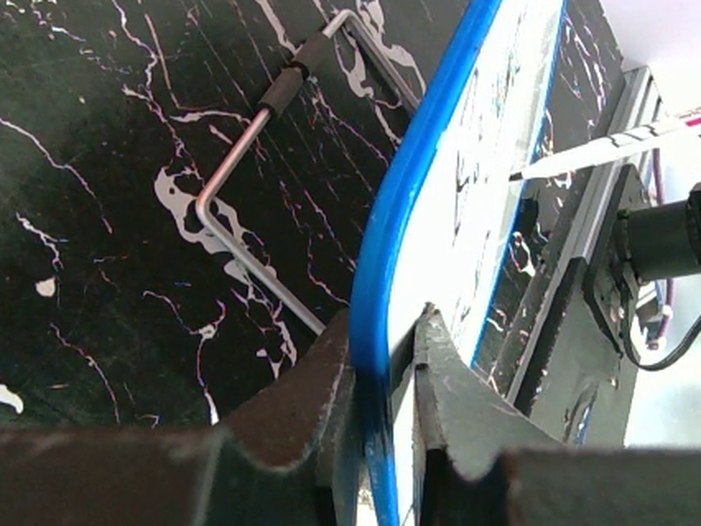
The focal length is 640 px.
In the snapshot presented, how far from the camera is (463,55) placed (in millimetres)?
120

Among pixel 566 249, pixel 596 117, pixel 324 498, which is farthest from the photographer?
pixel 596 117

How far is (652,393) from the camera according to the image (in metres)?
0.546

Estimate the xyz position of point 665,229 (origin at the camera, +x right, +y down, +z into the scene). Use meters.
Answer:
(0.258, -0.027, 0.507)

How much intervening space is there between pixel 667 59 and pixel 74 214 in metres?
0.717

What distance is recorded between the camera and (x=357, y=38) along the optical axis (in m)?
0.329

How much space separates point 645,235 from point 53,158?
46.1cm

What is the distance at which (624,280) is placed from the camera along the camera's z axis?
520 mm

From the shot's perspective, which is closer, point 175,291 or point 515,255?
point 175,291

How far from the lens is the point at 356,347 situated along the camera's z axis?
10.5cm

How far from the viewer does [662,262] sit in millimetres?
515

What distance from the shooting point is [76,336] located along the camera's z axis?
0.656 ft

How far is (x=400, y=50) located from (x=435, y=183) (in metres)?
0.266

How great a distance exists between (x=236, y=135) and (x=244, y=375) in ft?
0.312

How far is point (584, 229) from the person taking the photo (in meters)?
0.503

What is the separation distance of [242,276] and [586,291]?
31.4 centimetres

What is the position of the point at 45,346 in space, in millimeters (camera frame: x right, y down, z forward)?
(-89, 24, 193)

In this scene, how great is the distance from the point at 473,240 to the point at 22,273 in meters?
0.134

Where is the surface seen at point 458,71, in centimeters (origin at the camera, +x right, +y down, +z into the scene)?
(2.0, -3.6, 11.7)

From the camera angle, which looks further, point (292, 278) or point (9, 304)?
point (292, 278)

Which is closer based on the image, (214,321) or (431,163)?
(431,163)

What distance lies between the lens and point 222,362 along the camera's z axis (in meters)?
0.237

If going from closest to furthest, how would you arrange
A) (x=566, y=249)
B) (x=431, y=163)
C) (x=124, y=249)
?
(x=431, y=163) < (x=124, y=249) < (x=566, y=249)
